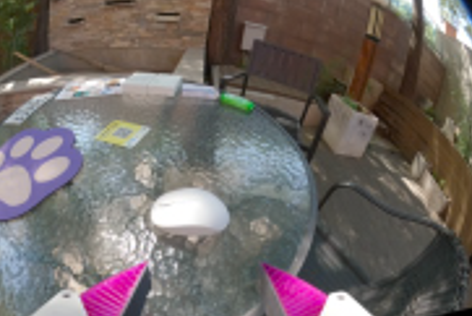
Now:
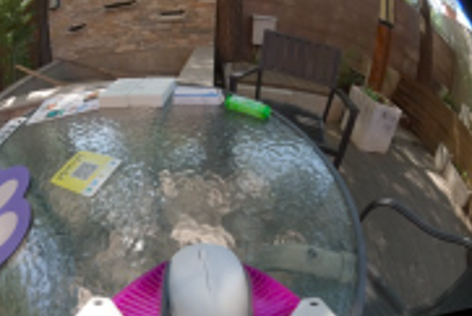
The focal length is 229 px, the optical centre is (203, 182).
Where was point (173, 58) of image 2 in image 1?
[164, 58]
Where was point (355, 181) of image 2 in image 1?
[328, 180]
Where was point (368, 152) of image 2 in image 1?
[343, 156]
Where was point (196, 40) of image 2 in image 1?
[188, 42]
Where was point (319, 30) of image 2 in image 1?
[307, 40]
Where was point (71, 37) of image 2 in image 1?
[69, 29]
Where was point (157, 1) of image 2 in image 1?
[156, 1]
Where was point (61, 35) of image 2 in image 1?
[59, 26]
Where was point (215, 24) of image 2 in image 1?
[207, 28]
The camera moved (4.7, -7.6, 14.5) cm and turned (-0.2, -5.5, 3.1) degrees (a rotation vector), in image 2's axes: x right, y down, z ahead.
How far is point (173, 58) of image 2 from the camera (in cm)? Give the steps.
In image 1: (164, 58)
Lens distortion: too large to triangulate
Estimated depth ~ 281.2 cm
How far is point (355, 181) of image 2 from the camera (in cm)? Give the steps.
In image 1: (328, 180)
Lens distortion: too large to triangulate
Estimated depth ~ 142.8 cm
